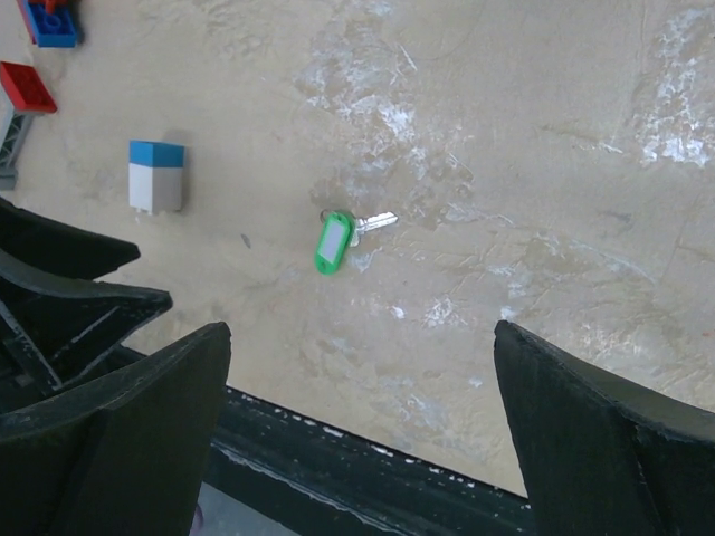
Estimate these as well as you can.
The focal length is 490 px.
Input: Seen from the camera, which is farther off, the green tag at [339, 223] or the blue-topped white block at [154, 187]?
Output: The blue-topped white block is deeper.
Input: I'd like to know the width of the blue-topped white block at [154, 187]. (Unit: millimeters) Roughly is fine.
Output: Around 45 mm across.
